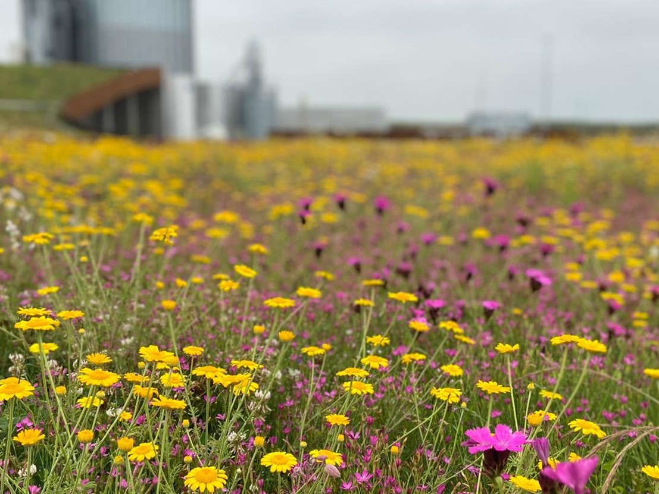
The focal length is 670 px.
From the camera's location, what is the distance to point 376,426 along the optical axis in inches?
88.0

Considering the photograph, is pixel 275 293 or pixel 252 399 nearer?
pixel 252 399

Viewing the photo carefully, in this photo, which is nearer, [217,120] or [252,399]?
[252,399]

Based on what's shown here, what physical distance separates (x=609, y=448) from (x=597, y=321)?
5.17ft

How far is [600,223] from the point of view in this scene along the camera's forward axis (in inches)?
202

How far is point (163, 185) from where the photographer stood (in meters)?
6.85

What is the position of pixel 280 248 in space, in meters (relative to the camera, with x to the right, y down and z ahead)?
(-0.38, 0.01, 5.15)

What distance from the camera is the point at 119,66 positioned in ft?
132

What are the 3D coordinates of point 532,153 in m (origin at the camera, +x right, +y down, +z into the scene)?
(3.71, -1.72, 12.51)

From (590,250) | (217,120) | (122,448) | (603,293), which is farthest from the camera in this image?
(217,120)

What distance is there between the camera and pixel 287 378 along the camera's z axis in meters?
2.43

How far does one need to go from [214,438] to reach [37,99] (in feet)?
99.6

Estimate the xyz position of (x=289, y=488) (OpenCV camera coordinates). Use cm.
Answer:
(-11, 69, 193)

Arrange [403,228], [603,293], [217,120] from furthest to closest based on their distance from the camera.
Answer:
[217,120] > [403,228] > [603,293]

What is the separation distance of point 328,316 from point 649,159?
10.1m

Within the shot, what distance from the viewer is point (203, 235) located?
18.9ft

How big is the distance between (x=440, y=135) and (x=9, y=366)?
37917 mm

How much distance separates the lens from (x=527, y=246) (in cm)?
557

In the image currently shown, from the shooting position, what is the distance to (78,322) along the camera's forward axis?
234 centimetres

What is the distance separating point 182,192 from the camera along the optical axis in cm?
810

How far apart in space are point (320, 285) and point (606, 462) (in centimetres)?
178

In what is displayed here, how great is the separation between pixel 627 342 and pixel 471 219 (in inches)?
153

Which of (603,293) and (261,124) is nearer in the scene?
(603,293)
